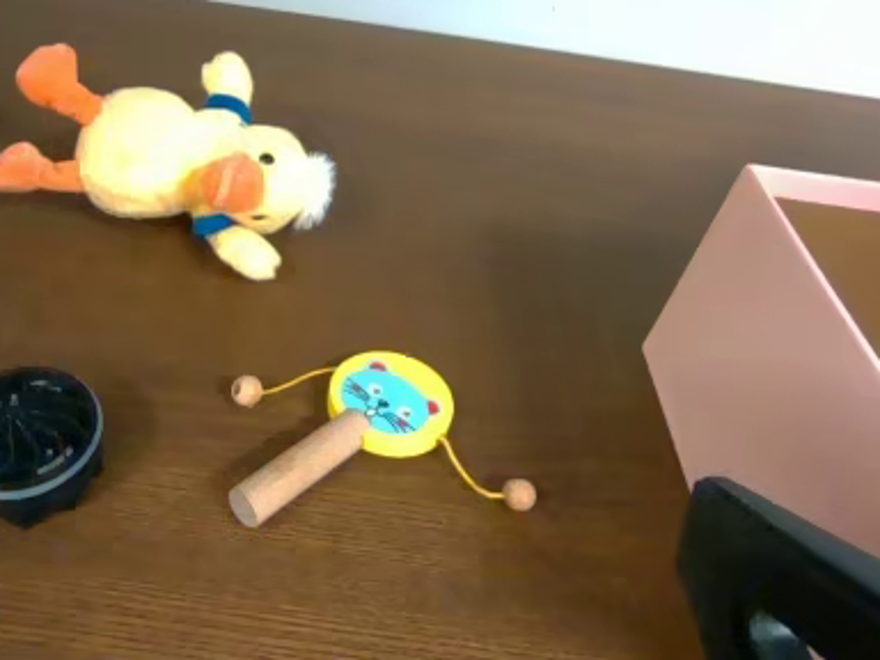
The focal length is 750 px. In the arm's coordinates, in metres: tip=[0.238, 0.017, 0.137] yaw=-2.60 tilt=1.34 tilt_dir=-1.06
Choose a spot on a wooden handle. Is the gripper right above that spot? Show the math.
Wooden handle: pixel (283, 477)
Where the gripper would land: below the picture
Offset right in the picture ≈ 0.000 m
Offset up in the picture ≈ 0.095 m
Picture right, in the arm's axes = (cos(yaw), sin(yaw)) = (cos(-2.60), sin(-2.60)) = (-0.857, -0.516)
Picture up, in the arm's axes = (-sin(yaw), cos(yaw)) = (0.516, -0.857)
Move = offset right * picture right + offset up * picture up = 0.000 * (-0.857, -0.516) + 0.095 * (0.516, -0.857) = (0.049, -0.081) m
New position = tip + move = (0.238, 0.017) + (0.049, -0.081) = (0.287, -0.064) m
Length of the move = sqrt(0.049^2 + (-0.081)^2) = 0.095 m
Lined up (within 0.02 m)? 0.095 >= 0.02, so no
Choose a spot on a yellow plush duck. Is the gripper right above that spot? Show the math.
Yellow plush duck: pixel (173, 161)
Where the gripper would land: below the picture
Offset right in the picture ≈ -0.061 m
Offset up in the picture ≈ 0.236 m
Picture right, in the arm's axes = (cos(yaw), sin(yaw)) = (cos(-2.60), sin(-2.60)) = (-0.857, -0.516)
Picture up, in the arm's axes = (-sin(yaw), cos(yaw)) = (0.516, -0.857)
Move = offset right * picture right + offset up * picture up = -0.061 * (-0.857, -0.516) + 0.236 * (0.516, -0.857) = (0.174, -0.171) m
New position = tip + move = (0.238, 0.017) + (0.174, -0.171) = (0.412, -0.154) m
Length of the move = sqrt(0.174^2 + (-0.171)^2) = 0.244 m
Lined up (within 0.02 m)? 0.244 >= 0.02, so no
